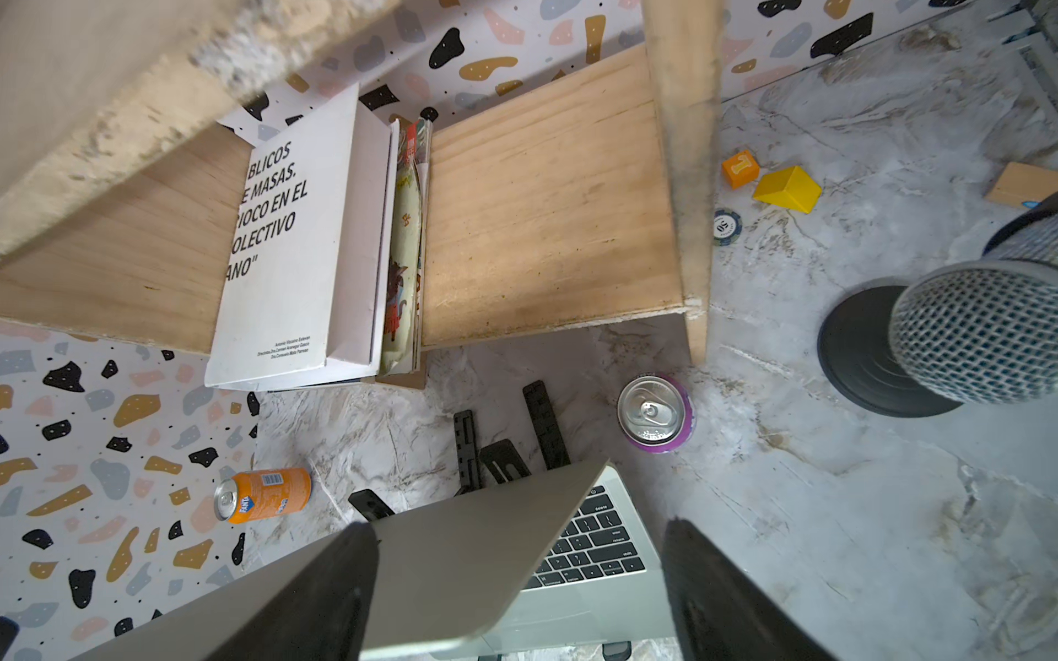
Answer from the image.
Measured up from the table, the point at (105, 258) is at 35.7 centimetres.
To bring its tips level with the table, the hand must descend 35.5 centimetres.
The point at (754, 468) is 0.0 centimetres above the table.
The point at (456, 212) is 21.6 centimetres above the table.
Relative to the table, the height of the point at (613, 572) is 7.4 centimetres.
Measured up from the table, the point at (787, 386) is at 0.0 centimetres.
